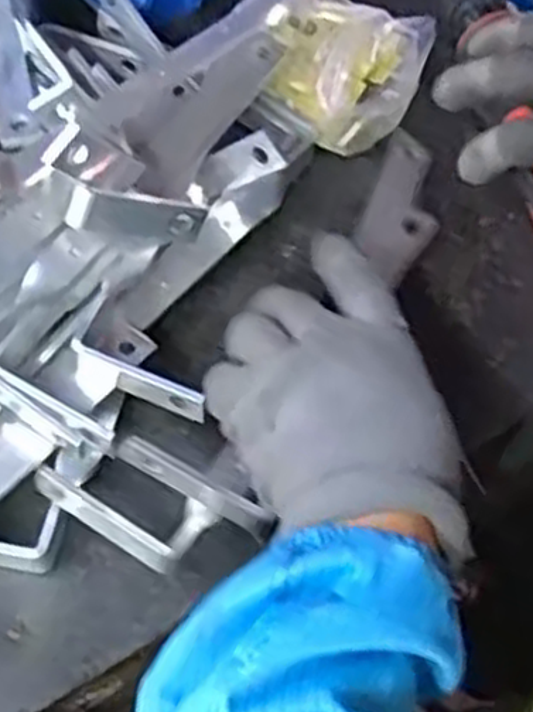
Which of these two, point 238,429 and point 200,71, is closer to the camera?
point 238,429

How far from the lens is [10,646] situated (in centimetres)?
41.7

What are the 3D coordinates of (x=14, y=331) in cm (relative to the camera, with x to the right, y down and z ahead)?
(-11.5, -1.0, 44.7)

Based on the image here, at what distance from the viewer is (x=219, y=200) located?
0.53 meters

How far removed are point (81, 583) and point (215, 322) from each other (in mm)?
150

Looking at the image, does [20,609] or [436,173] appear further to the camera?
[436,173]

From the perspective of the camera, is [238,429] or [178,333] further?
[178,333]

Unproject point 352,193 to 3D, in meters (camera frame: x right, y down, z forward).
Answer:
(0.047, -0.088, 0.554)

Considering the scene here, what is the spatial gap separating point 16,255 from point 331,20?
0.751ft

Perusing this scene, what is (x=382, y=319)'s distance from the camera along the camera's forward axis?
1.371 ft

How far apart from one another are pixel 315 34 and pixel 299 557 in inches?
13.45

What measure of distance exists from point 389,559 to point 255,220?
9.61 inches

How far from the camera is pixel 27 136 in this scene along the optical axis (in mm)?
475

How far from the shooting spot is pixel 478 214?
0.54 meters

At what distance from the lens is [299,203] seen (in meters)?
0.55

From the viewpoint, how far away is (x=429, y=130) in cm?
55.7

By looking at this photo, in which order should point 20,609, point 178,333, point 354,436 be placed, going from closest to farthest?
point 354,436, point 20,609, point 178,333

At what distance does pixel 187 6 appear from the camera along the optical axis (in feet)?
1.94

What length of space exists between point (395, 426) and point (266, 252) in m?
0.17

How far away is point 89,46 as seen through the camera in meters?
0.57

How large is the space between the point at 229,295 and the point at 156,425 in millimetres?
81

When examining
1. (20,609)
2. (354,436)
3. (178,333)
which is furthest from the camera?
(178,333)

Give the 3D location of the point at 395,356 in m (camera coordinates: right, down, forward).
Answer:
(0.052, 0.001, 0.402)
